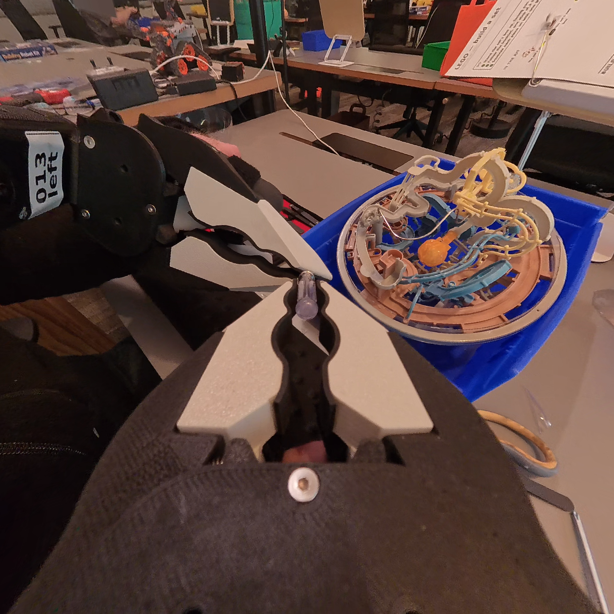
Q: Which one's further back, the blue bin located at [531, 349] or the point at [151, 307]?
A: The point at [151, 307].
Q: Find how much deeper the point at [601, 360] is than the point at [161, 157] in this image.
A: 14.4 cm.
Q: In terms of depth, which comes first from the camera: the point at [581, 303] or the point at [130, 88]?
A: The point at [581, 303].
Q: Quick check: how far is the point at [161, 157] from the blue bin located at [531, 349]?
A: 27.0 cm.
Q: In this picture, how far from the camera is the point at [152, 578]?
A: 3.9 cm.
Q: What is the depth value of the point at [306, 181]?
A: 56.0 cm.
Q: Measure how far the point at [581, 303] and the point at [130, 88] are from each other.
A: 95.5 cm.
